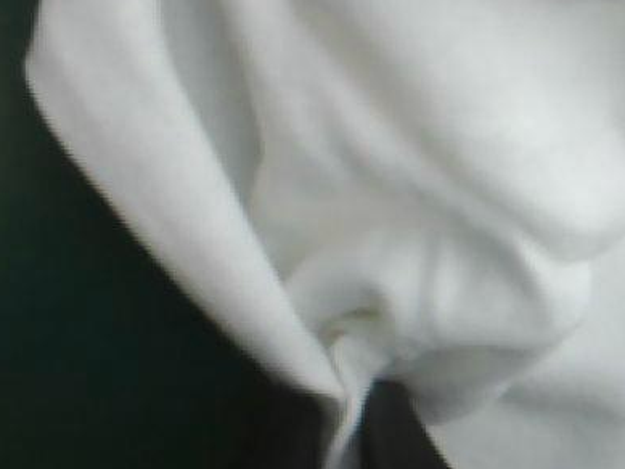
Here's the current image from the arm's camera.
Input: How far does the surface at column 7, row 0 lie from the point of view of this shot? Reply in plain English.
Output: 0.096 m from the camera.
Input: How far does the surface at column 143, row 386 lie from the point of view of this shot? Reply in plain English.
Output: 0.114 m from the camera.
Input: How far does the surface at column 412, row 219 lie from the point of view of this shot? Reply in plain English.
Output: 0.103 m from the camera.
Input: How far does the surface at column 542, row 100 lie from the point of view of this shot? Reply in plain English.
Output: 0.100 m from the camera.
